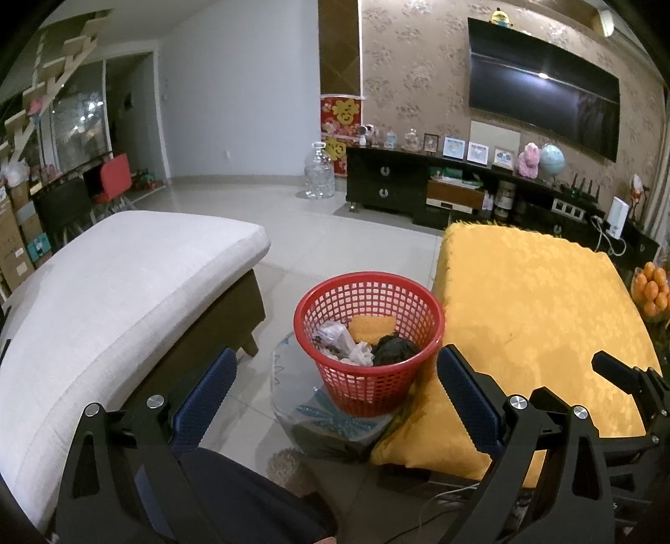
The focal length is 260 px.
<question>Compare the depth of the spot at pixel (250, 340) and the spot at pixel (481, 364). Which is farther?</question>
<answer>the spot at pixel (250, 340)</answer>
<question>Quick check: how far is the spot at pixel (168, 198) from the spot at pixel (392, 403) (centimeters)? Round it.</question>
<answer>roughly 297 cm</answer>
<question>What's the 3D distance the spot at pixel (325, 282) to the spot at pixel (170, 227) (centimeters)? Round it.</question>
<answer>roughly 45 cm</answer>
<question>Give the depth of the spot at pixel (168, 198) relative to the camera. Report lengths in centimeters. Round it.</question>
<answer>roughly 234 cm</answer>
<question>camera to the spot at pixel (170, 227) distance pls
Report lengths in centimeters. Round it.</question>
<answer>roughly 55 cm</answer>
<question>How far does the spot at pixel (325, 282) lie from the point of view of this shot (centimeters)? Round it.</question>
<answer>roughly 42 cm</answer>
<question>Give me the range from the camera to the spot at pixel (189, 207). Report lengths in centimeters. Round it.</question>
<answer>roughly 201 cm</answer>
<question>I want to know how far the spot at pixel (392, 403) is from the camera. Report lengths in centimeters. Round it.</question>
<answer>roughly 36 cm</answer>
